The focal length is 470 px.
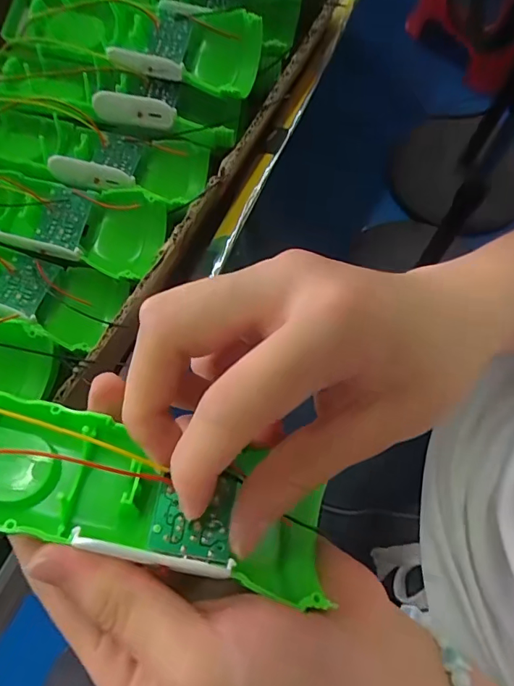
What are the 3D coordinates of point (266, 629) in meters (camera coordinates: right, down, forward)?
(0.003, 0.082, 0.137)

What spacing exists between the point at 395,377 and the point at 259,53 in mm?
241

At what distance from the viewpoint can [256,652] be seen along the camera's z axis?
131 millimetres

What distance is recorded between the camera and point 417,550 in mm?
342

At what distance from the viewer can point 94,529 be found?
0.508ft

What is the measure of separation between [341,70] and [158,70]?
1.06 m

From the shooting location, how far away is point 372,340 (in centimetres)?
13.1

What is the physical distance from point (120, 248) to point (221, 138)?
0.09 metres

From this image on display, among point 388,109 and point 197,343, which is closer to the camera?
point 197,343

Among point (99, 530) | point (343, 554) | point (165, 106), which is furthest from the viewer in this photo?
point (165, 106)

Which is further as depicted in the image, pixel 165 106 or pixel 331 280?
pixel 165 106

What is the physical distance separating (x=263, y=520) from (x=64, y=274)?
0.19 m

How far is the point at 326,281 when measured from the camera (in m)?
0.13

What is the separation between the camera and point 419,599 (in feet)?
1.10

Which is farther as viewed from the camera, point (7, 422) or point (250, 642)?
point (7, 422)

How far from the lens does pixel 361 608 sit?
16.6cm

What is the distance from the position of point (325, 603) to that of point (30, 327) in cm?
16.7

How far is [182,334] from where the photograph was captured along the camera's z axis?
0.14 meters

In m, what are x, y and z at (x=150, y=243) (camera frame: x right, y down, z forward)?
(-0.062, -0.059, 0.269)

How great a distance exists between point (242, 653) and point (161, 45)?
301 millimetres

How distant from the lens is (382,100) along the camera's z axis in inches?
51.01

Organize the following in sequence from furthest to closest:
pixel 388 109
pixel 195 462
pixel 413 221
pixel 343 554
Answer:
pixel 388 109 > pixel 413 221 > pixel 343 554 > pixel 195 462

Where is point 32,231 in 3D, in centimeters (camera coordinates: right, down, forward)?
(-12.4, -6.2, 25.1)
